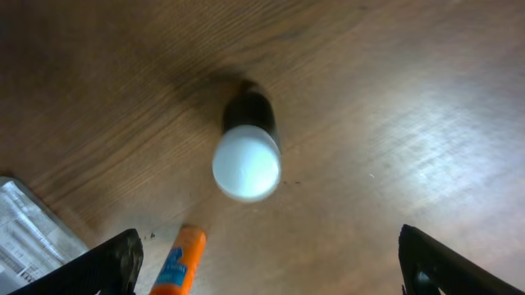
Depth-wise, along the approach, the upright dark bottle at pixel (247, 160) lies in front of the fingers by 2.8 cm.
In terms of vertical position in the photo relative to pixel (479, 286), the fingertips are further up.
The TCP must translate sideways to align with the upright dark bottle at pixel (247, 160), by 0.5 cm to the left.
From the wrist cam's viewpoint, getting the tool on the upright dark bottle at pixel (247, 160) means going up.
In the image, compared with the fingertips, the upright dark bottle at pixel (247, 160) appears higher.
